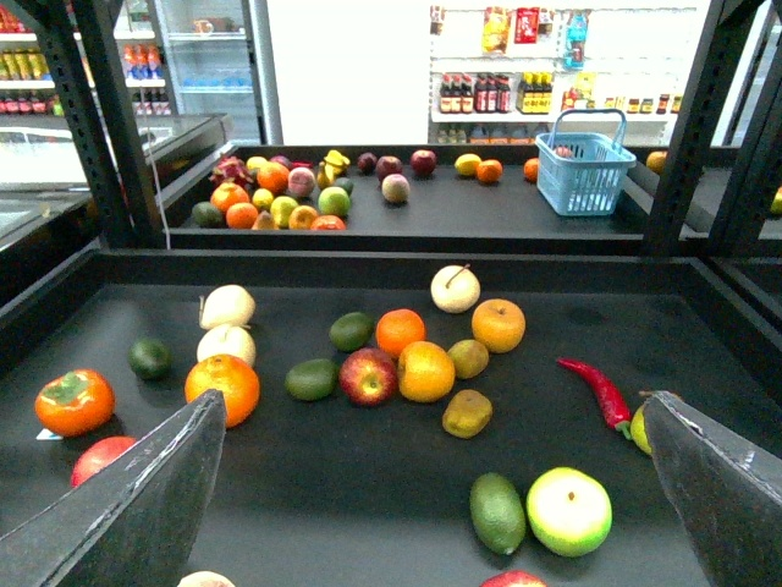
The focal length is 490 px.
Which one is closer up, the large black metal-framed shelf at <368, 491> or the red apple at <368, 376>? The large black metal-framed shelf
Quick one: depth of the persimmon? ~62.1 centimeters
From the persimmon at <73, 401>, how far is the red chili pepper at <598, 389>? ~71.4 centimeters
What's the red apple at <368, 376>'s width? ~8.0 centimeters
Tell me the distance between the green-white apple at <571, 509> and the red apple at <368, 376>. ~29.8 centimeters
